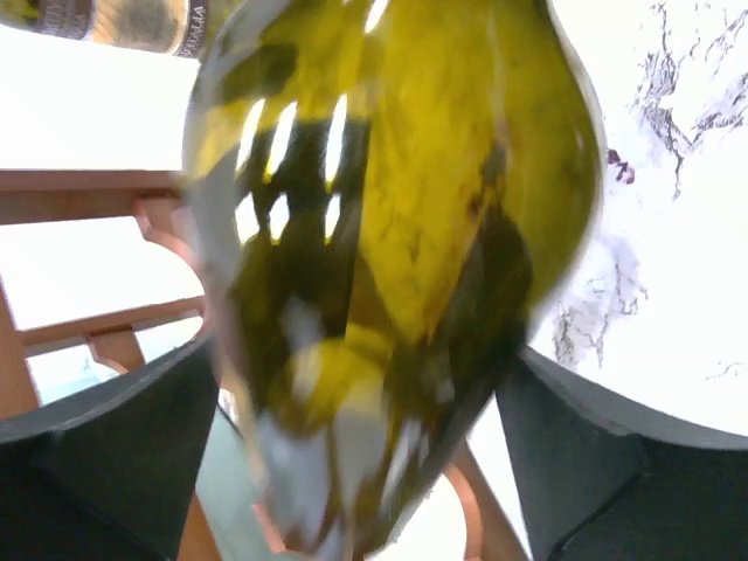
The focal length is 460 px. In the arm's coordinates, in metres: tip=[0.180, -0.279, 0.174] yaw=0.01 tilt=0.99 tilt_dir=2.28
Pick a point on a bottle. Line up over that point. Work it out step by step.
Bottle: at (178, 28)
Going straight down, the gripper lands at: (559, 282)
Error right in the image ~ -0.237 m
Error up in the image ~ 0.166 m
Image right, in the arm's axes = (cos(yaw), sin(yaw)) = (cos(0.01), sin(0.01)) = (1.000, 0.010)
Image up, in the arm's axes = (-sin(yaw), cos(yaw)) = (-0.010, 1.000)
Move = error right * image right + error up * image up = -0.237 * (1.000, 0.010) + 0.166 * (-0.010, 1.000) = (-0.239, 0.164) m
New position = tip + move = (0.180, -0.279) + (-0.239, 0.164) = (-0.059, -0.115) m
Length of the move = sqrt((-0.239)**2 + 0.164**2) = 0.290 m
Lined up already (within 0.02 m)? 0.290 >= 0.02, so no
